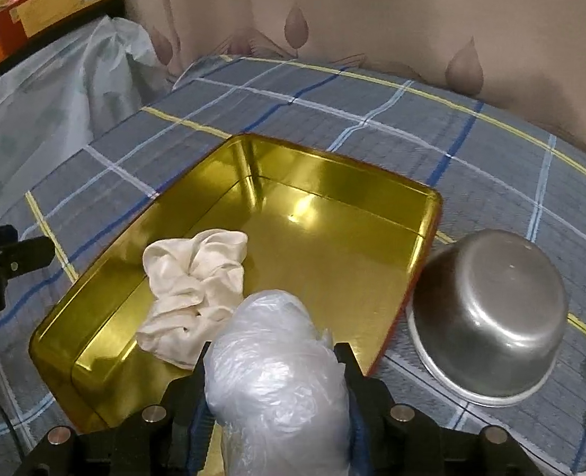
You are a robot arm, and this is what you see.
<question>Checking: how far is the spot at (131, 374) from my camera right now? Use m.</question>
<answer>0.180</answer>
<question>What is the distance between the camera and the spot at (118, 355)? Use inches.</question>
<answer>7.4</answer>
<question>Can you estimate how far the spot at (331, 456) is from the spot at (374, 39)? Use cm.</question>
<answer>49.0</answer>
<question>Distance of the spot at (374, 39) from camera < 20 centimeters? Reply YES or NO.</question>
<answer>NO</answer>
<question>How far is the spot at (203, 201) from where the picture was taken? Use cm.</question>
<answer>25.8</answer>
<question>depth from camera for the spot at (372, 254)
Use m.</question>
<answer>0.228</answer>
